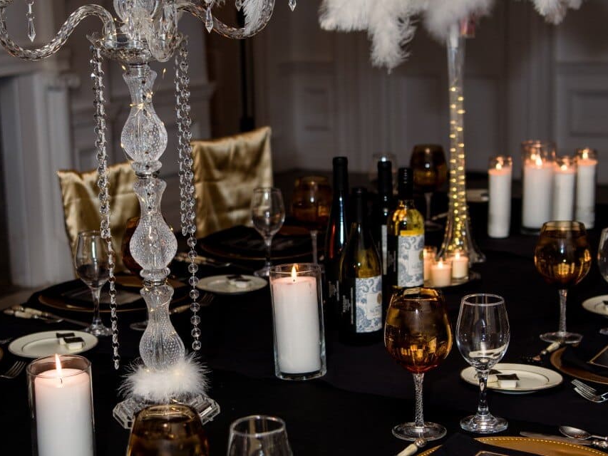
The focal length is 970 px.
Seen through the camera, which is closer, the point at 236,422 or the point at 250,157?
the point at 236,422

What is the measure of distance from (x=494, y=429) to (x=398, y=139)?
5575 millimetres

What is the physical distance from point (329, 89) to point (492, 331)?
5.81m

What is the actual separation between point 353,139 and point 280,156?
0.57m

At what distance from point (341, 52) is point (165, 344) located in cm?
559

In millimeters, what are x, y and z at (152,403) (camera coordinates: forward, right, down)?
(1285, -199, 232)

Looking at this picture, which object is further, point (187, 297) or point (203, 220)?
point (203, 220)

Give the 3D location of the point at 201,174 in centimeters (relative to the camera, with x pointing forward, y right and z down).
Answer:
(289, -30, -16)

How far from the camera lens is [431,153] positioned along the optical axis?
238 cm

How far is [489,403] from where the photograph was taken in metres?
1.29

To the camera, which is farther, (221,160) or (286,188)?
(286,188)

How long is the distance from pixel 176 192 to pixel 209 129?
389mm

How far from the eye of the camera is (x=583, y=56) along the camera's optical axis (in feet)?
19.1

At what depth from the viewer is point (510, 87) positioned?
6.09 m

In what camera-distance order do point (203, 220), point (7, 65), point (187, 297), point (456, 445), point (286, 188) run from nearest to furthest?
point (456, 445), point (187, 297), point (203, 220), point (7, 65), point (286, 188)

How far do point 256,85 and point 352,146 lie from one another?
32.0 inches

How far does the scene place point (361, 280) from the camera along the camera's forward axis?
1533mm

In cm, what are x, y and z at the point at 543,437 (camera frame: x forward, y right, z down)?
(116, 29, 25)

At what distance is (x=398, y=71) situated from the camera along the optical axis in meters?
6.58

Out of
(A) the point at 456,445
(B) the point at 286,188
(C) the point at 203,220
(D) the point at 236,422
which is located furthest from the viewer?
(B) the point at 286,188

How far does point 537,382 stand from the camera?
1355mm

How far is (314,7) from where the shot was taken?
6.77 m

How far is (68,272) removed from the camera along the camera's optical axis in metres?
4.24
